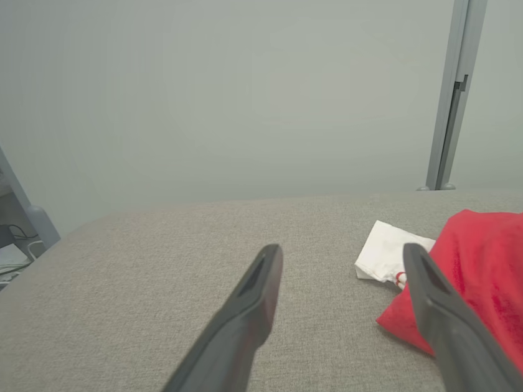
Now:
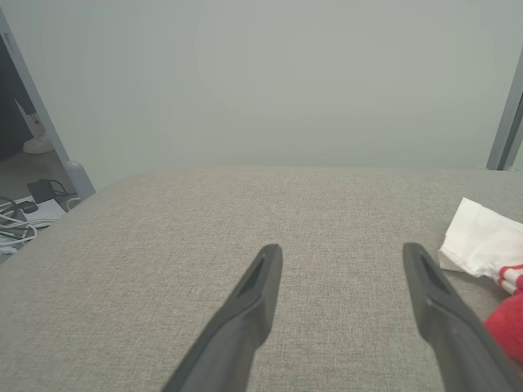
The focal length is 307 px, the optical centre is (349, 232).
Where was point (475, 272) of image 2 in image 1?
[382, 278]
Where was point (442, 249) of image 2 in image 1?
[356, 263]
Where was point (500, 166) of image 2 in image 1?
[438, 184]
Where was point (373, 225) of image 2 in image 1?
[309, 248]
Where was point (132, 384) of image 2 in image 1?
[111, 390]
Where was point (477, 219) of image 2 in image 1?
[386, 237]
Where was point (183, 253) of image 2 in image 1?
[148, 285]
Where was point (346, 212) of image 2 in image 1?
[288, 239]
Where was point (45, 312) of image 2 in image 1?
[31, 344]
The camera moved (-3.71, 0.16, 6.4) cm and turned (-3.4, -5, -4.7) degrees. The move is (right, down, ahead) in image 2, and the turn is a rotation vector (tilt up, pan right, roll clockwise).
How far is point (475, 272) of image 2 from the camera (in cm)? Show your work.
Same point in image 1: (382, 278)
Lens distortion: small
Without the rotation = (382, 278) rotated by (3.4, 5, 4.7) degrees = (406, 264)
Shift in x = 406 − 475 = -69 px
Pixels from centre = 406 − 349 = 57 px
Depth = (focal length × move right − pixels from centre × move ahead) ÷ shift = (307 × (-3.71) − 57 × 6.4) ÷ (-69) = (-1138.97 − 364.8) ÷ (-69) = -1503.77 ÷ (-69) = 21.8 cm
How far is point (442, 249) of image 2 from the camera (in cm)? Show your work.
Same point in image 1: (356, 263)
Lens distortion: small
Without the rotation = (356, 263) rotated by (3.4, 5, 4.7) degrees = (381, 246)
Shift in x = 381 − 442 = -61 px
Pixels from centre = 381 − 349 = 32 px
Depth = (focal length × move right − pixels from centre × move ahead) ÷ shift = (307 × (-3.71) − 32 × 6.4) ÷ (-61) = (-1138.97 − 204.8) ÷ (-61) = -1343.77 ÷ (-61) = 22.0 cm
